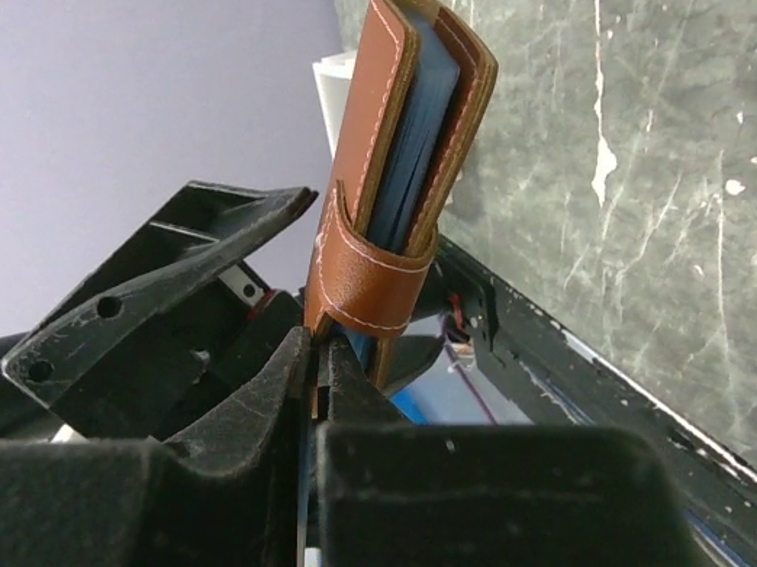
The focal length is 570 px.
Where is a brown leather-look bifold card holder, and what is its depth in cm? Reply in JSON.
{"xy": [364, 287], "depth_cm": 12.5}
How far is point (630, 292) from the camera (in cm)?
31.9
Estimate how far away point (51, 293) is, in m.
0.784
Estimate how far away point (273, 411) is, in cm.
8.8
